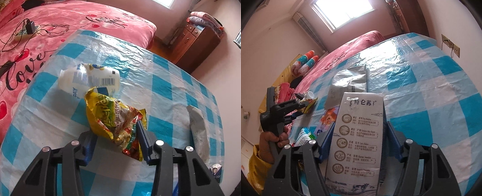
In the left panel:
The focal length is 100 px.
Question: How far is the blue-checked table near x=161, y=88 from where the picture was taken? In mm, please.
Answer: 217 mm

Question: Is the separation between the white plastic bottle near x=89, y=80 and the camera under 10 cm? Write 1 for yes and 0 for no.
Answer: 0

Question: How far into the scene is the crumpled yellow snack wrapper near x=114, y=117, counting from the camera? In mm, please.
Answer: 98 mm

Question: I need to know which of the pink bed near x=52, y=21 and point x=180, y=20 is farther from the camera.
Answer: point x=180, y=20

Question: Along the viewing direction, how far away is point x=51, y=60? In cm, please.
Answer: 16.9 cm

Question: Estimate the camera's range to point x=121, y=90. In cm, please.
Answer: 17.7 cm

